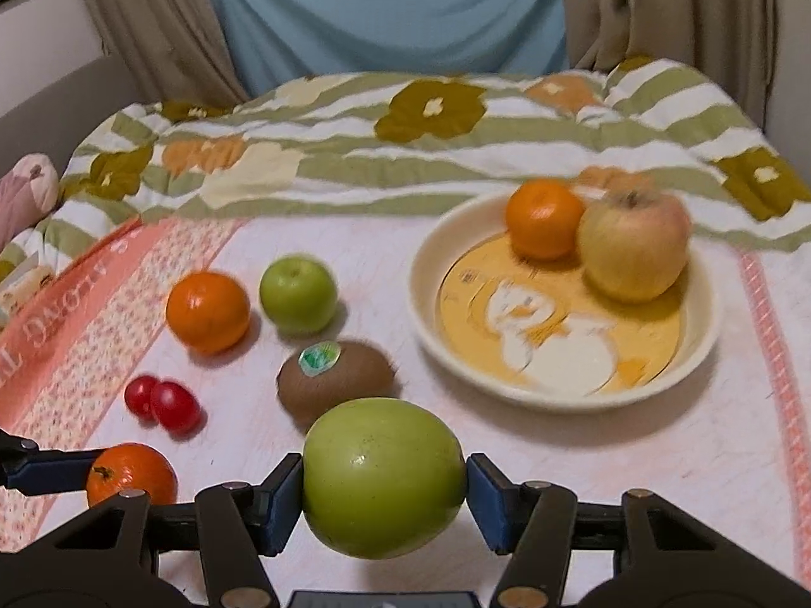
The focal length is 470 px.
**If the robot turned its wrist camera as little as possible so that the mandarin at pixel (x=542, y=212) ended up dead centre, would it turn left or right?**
right

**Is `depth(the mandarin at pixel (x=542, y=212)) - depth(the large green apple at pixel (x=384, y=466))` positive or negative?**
positive

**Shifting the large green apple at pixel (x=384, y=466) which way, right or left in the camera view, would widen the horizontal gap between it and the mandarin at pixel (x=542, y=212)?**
left

